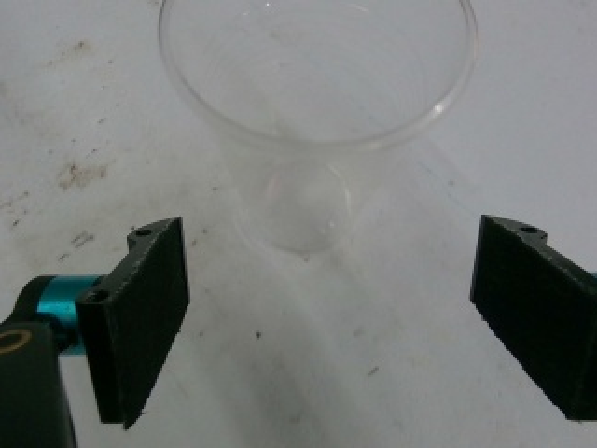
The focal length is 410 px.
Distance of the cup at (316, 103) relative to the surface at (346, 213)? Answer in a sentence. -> The Euclidean distance from the surface at (346, 213) to the cup at (316, 103) measures 58 mm.
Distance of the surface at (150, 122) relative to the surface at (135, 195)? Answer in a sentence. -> The Euclidean distance from the surface at (135, 195) to the surface at (150, 122) measures 37 mm.
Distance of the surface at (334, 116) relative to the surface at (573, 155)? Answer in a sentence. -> The Euclidean distance from the surface at (573, 155) to the surface at (334, 116) measures 109 mm.
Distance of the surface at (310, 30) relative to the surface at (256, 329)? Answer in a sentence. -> The Euclidean distance from the surface at (256, 329) to the surface at (310, 30) measures 152 mm.
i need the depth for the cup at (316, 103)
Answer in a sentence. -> Relative to the camera, the cup at (316, 103) sits at a depth of 192 mm.
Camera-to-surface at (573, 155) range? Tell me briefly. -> The surface at (573, 155) is at a depth of 186 mm.
